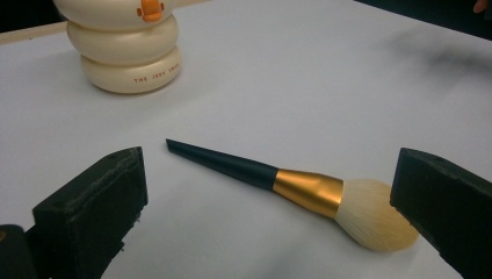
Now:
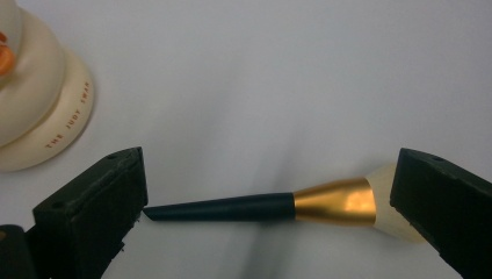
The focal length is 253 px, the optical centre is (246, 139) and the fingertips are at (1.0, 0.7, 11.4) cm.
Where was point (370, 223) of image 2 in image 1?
[333, 214]
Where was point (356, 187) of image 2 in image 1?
[331, 182]
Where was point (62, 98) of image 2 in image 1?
[160, 60]
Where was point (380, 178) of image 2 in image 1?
[354, 185]
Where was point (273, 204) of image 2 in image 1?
[260, 168]
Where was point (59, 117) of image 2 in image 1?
[152, 69]
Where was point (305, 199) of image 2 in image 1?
[286, 176]
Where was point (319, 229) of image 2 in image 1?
[290, 205]
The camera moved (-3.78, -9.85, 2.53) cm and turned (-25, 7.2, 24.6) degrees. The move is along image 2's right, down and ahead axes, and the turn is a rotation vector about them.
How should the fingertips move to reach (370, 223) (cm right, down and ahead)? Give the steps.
Same point in image 1: (333, 214)
Lens distortion: small
Corrected for the turn = (333, 214) rotated by (25, -7.2, -24.6) degrees = (298, 69)
Shift in y = 69 - 223 = -154 px
Pixels from centre = 69 - 139 = -70 px
Depth = (focal length * move down - pixels from centre * move ahead) / shift = (253 * (-9.85) - (-70) * 2.53) / (-154) = (-2492.05 - (-177.1)) / (-154) = -2314.95 / (-154) = 15.0 cm
Right of the camera = (x - centre x) * depth / focal length = (370 - 246) * 15.0 / 253 = 7.4 cm
Down from the camera = (y - centre y) * depth / focal length = (223 - 139) * 15.0 / 253 = 5.0 cm
Offset = (right, down, depth) - fingertips = (7.4, 5.0, 15.0) - (1.0, 0.7, 11.4) = (6.4, 4.3, 3.6) cm
Between the fingers? no
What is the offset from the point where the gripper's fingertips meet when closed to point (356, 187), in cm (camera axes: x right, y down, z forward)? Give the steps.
Same point in image 1: (331, 182)
Lens distortion: small
Corrected for the turn = (331, 182) rotated by (25, -7.2, -24.6) degrees = (287, 39)
Shift in y = 39 - 187 = -148 px
Pixels from centre = 39 - 139 = -100 px
Depth = (focal length * move down - pixels from centre * move ahead) / shift = (253 * (-9.85) - (-100) * 2.53) / (-148) = (-2492.05 - (-253)) / (-148) = -2239.05 / (-148) = 15.1 cm
Right of the camera = (x - centre x) * depth / focal length = (356 - 246) * 15.1 / 253 = 6.6 cm
Down from the camera = (y - centre y) * depth / focal length = (187 - 139) * 15.1 / 253 = 2.9 cm
Offset = (right, down, depth) - fingertips = (6.6, 2.9, 15.1) - (1.0, 0.7, 11.4) = (5.6, 2.2, 3.7) cm
Between the fingers? no
